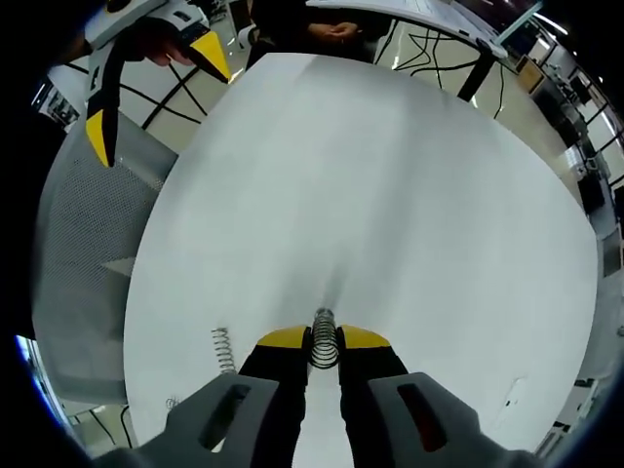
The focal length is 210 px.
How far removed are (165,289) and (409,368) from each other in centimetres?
27.5

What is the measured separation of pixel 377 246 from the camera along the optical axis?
19.0 cm

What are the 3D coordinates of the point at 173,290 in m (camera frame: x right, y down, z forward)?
(-0.162, 0.057, 0.180)

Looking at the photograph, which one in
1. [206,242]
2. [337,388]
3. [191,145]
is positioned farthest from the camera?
[191,145]

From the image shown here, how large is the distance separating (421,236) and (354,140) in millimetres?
130

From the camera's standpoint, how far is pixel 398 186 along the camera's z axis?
204mm

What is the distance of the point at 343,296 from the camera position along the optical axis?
7.10 inches

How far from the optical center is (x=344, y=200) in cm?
20.1

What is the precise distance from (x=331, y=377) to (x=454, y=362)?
5.41 inches

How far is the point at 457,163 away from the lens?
8.42 inches

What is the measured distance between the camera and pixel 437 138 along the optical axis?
222mm

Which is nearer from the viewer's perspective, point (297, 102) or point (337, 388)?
point (337, 388)

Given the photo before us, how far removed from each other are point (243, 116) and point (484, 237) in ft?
1.13

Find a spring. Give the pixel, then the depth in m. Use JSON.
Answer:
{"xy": [323, 348], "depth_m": 0.099}

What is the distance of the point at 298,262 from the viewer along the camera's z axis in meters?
0.19

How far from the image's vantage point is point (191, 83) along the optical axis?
1.37 meters

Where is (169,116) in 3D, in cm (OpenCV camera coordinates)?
(-137.0, -110.8, 124.7)
